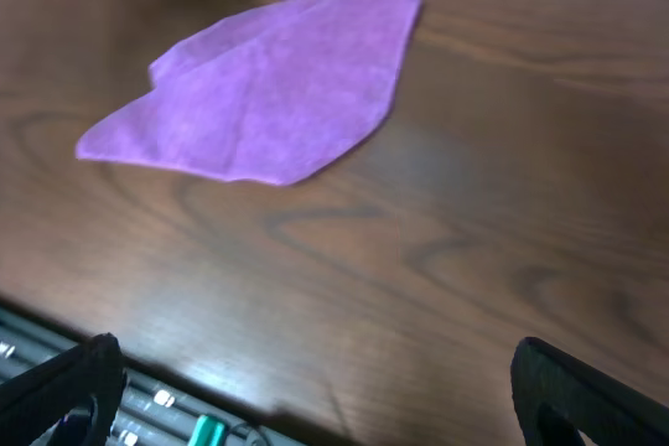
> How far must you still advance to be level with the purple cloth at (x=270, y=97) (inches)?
Roughly 13.7 inches.
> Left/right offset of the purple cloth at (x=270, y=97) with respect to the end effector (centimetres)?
Left: 4.4 centimetres.
